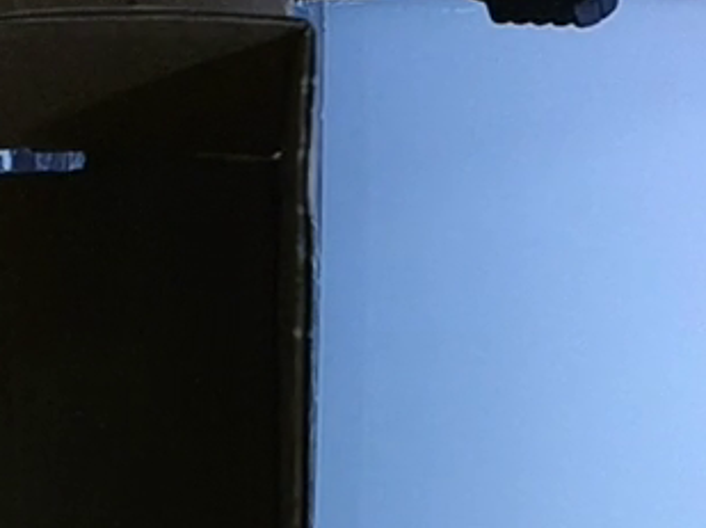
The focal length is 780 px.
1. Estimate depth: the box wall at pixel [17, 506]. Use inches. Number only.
5.5
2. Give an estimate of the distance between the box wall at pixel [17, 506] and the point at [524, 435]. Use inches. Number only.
22.8
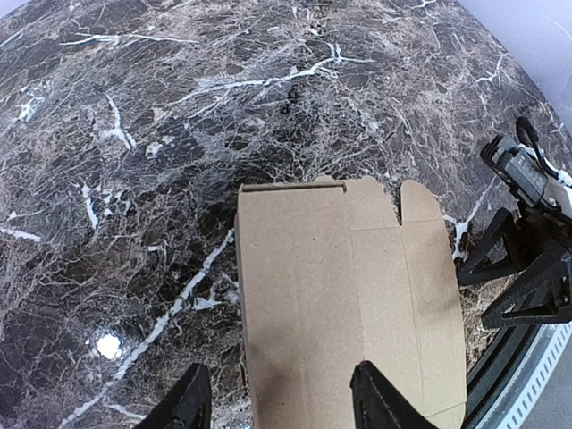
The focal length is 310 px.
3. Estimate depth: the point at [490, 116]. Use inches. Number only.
12.8
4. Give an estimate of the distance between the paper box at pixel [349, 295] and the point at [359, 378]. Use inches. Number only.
2.3
